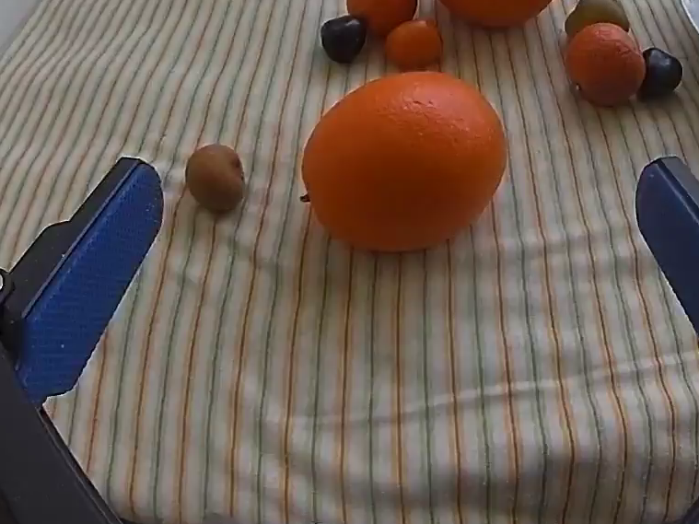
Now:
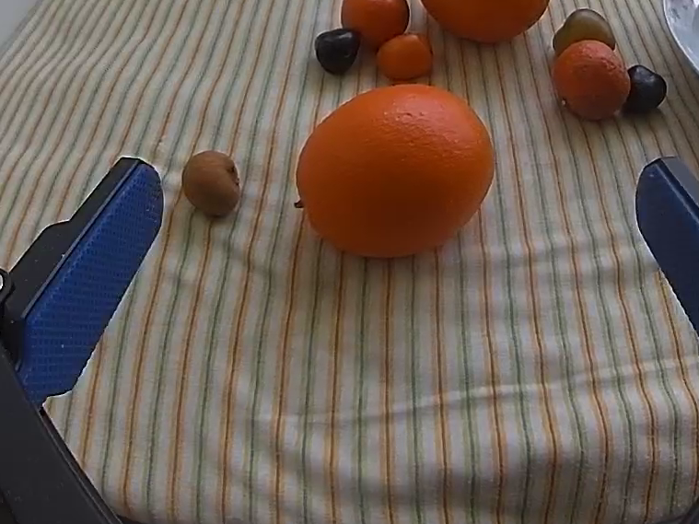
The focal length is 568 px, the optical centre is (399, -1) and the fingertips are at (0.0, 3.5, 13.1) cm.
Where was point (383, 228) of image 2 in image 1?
[392, 221]
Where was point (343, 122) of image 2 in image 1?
[349, 113]
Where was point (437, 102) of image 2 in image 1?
[447, 90]
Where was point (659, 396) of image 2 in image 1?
[680, 391]
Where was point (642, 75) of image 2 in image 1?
[657, 58]
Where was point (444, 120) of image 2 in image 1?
[454, 108]
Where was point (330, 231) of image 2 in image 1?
[337, 226]
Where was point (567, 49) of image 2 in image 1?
[580, 32]
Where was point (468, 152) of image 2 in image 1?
[479, 141]
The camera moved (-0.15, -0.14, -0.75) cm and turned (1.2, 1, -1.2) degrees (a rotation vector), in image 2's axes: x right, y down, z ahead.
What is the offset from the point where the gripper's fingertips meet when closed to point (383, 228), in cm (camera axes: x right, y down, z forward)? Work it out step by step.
Match in image 1: (392, 221)
Lens distortion: small
With the camera's turn undone = (392, 221) rotated by (-1.2, -1, 1.2) degrees = (377, 235)
Shift in y = 235 − 228 = 7 px, too small to triangulate
Estimated depth ≈ 18.2 cm
Right of the camera ≈ -0.5 cm
Down from the camera ≈ 7.8 cm
From the fingertips = (right, down, depth) − fingertips = (-0.5, 7.8, 18.2) − (0.0, 3.5, 13.1) = (-0.5, 4.3, 5.1) cm
Between the fingers? no
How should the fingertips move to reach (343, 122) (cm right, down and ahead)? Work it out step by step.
Match in image 1: (349, 113)
Lens distortion: small
With the camera's turn undone = (349, 113) rotated by (-1.2, -1, 1.2) degrees = (336, 124)
Shift in x = 336 − 343 = -7 px, too small to triangulate
Estimated depth ≈ 19.4 cm
Right of the camera = (x − centre x) × depth ÷ focal length = (343 − 399) × 19.4 ÷ 568 = -1.9 cm
Down from the camera = (y − centre y) × depth ÷ focal length = (122 − (-1)) × 19.4 ÷ 568 = 4.2 cm
From the fingertips = (right, down, depth) − fingertips = (-1.9, 4.2, 19.4) − (0.0, 3.5, 13.1) = (-1.9, 0.7, 6.3) cm
Between the fingers? no
